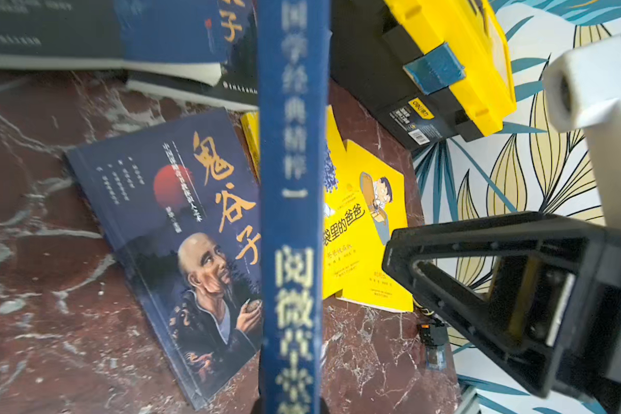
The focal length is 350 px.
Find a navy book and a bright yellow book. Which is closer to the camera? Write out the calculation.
Navy book: at (168, 181), depth ≈ 29.3 cm
Bright yellow book: at (370, 287), depth ≈ 46.5 cm
Depths: 29.3 < 46.5
Closer: navy book
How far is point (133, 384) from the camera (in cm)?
26.0
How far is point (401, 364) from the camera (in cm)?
51.4
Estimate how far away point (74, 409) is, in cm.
23.2
